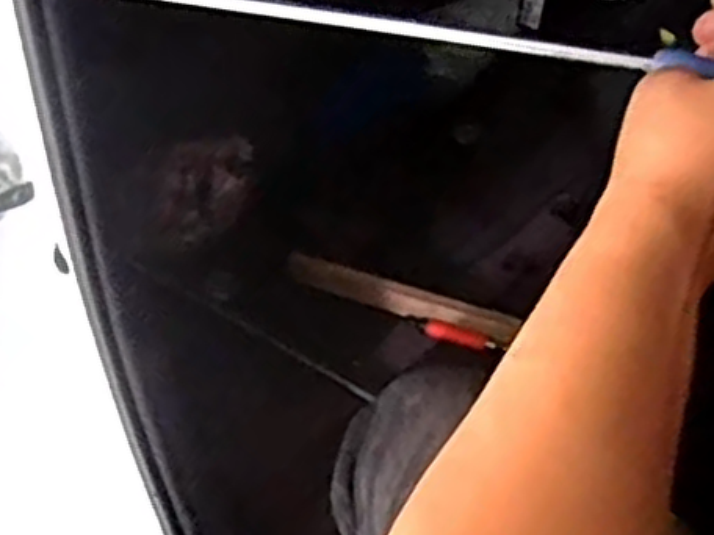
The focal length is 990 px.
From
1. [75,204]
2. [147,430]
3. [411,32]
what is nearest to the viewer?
[411,32]

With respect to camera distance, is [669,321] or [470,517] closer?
[470,517]

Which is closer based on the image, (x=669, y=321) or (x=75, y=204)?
(x=669, y=321)

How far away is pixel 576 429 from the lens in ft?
1.198

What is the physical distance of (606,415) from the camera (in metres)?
0.373

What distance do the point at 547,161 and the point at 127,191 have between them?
1.544 feet

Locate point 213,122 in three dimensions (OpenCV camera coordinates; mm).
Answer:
(-166, -168, 1135)

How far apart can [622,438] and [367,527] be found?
416mm

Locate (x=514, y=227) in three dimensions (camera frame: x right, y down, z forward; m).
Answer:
(0.175, -0.046, 1.154)

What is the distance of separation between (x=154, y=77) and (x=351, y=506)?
1.829 feet

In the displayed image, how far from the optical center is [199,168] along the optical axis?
3.728ft

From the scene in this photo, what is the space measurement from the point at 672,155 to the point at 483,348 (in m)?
0.599

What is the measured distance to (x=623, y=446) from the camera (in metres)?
0.370

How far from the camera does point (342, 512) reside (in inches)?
31.87

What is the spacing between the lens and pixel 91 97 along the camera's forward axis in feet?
3.558

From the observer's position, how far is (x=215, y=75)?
1127 millimetres

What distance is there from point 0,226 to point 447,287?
2.033ft

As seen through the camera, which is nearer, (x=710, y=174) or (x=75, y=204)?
(x=710, y=174)

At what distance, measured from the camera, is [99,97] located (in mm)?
1090

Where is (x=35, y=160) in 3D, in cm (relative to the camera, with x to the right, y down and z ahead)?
(-21.7, -7.3, 65.1)

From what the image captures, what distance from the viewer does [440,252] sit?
3.824 feet

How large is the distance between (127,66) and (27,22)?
0.542m

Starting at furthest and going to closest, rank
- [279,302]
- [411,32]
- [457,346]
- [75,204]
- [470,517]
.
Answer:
[279,302], [457,346], [75,204], [411,32], [470,517]
